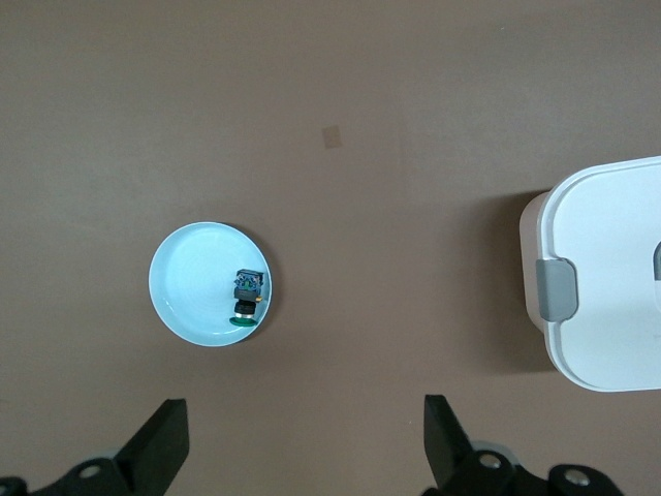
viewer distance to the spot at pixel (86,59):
57.9 cm
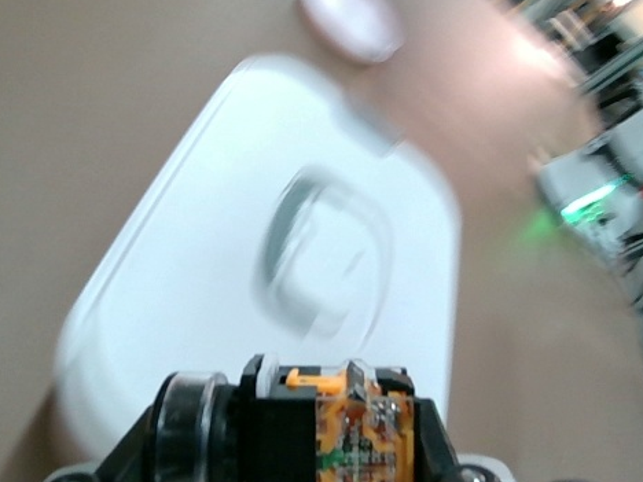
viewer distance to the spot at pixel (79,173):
46.1 cm
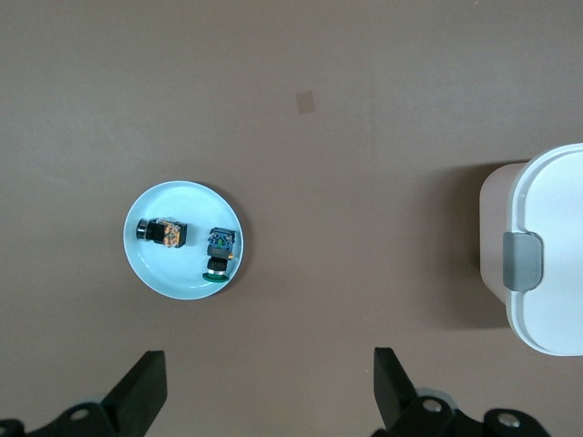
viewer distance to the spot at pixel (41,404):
61.2 cm
